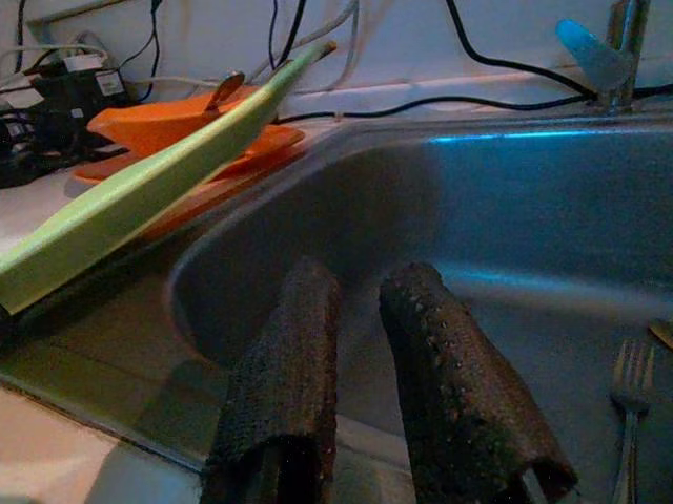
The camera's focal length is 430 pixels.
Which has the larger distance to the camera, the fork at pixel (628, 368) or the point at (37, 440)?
fork at pixel (628, 368)
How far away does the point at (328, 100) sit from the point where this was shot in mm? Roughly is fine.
544
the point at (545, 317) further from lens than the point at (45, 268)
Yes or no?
Yes.
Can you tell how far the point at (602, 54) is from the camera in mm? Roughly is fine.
339
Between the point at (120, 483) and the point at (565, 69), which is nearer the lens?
point at (120, 483)
